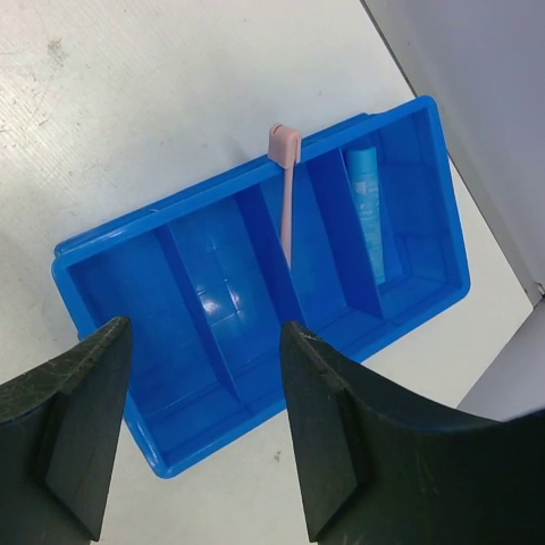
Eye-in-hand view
(1) Tool tip moves 600 mm along its heading. Still short of the blue tube seen at (360, 161) afterwards? Return a boolean.
Solution: false
(2) Please estimate how far the blue divided bin seen at (191, 396) lies ahead of the gripper tips along its pointing axis.
Solution: 105 mm
(3) sideways offset the blue tube seen at (360, 161) vs gripper
Solution: 145 mm right
